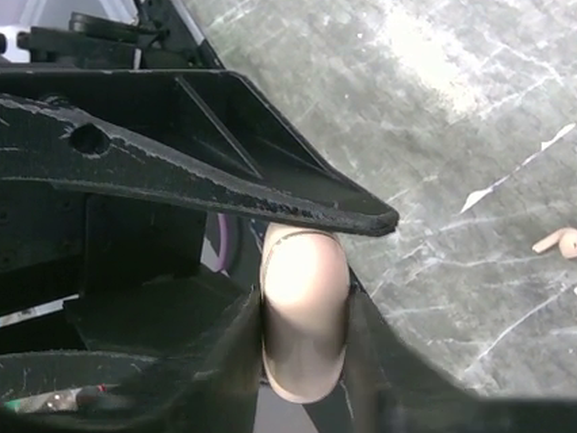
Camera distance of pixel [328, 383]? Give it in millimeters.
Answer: 148
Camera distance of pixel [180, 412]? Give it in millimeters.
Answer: 69
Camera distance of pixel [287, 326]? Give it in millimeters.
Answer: 139
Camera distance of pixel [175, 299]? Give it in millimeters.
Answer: 192
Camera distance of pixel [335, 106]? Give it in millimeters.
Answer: 416
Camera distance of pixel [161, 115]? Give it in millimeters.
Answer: 168
